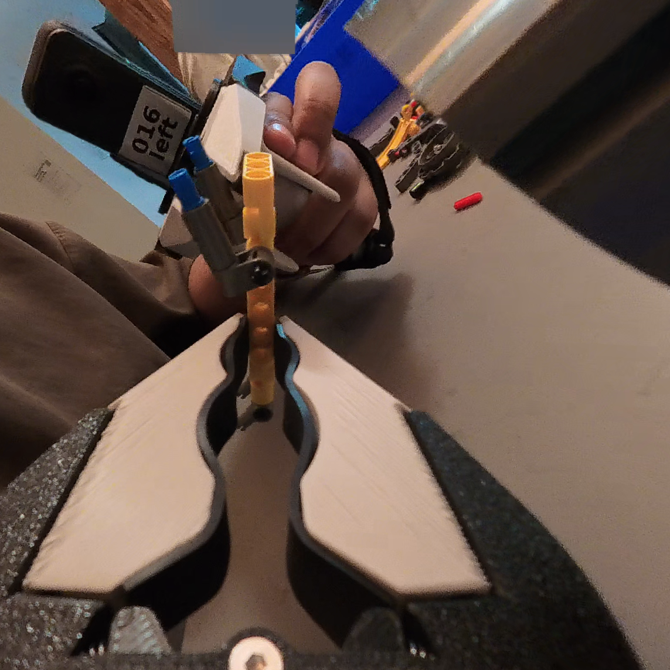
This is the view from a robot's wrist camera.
| depth reading for the point at (160, 443) (inches) | 3 |
| the point at (269, 303) distance to camera (inches) | 5 |
| more distant of the point at (575, 619) / the point at (150, 3) | point at (150, 3) |
